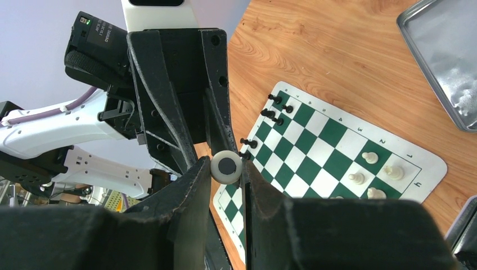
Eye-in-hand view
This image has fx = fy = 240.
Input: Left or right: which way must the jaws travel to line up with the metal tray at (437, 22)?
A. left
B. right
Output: B. right
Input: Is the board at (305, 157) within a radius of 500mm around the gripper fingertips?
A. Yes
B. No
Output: A. Yes
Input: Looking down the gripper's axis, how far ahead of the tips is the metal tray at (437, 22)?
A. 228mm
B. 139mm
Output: A. 228mm
